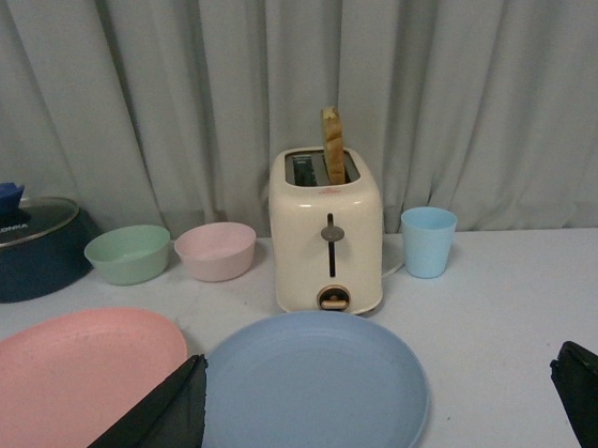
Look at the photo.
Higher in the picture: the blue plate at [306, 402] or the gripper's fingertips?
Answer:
the gripper's fingertips
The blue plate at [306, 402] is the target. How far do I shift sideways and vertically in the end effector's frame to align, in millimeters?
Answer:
31 mm to the left / 259 mm down
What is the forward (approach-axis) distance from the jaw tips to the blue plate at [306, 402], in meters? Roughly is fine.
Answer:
~0.22 m
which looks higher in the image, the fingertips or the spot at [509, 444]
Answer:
the fingertips
